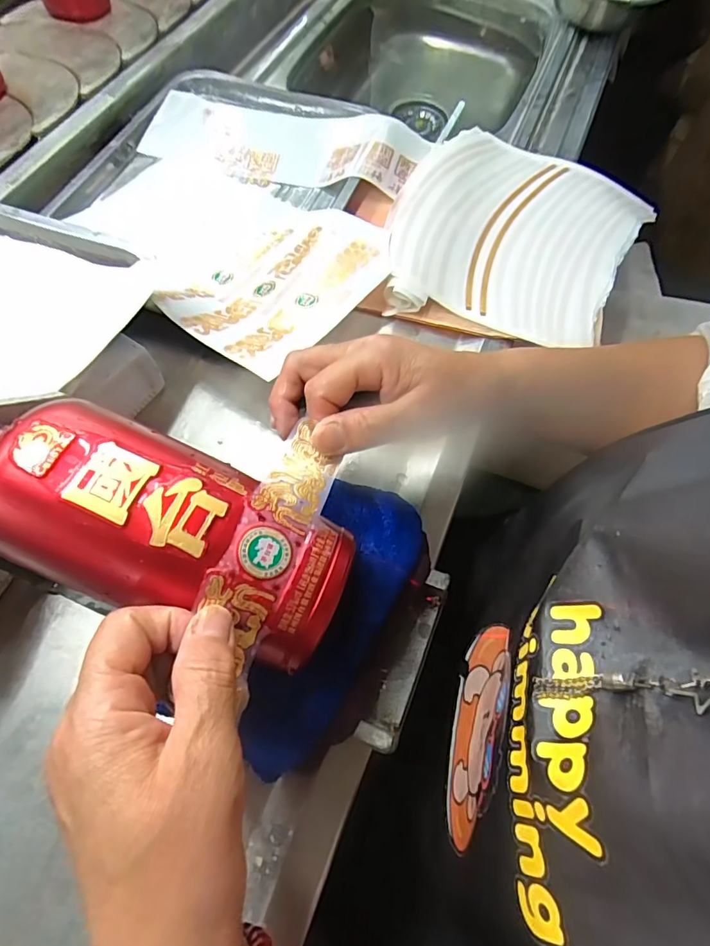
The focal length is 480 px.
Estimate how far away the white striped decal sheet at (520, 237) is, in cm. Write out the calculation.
Edge pixels: (395, 199), (615, 280)
Actual span ≈ 22.5 cm
Span in the image = √((615 - 395)² + (280 - 199)²) = 234 px
Depth = focal length · actual span / span in the image = 480 · 22.5 / 234 = 46.2 cm
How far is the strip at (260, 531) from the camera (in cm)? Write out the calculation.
Edge pixels: (303, 417), (238, 675)
Actual span ≈ 12.7 cm
Span in the image = √((303 - 238)² + (675 - 417)²) = 266 px
Depth = focal length · actual span / span in the image = 480 · 12.7 / 266 = 22.9 cm
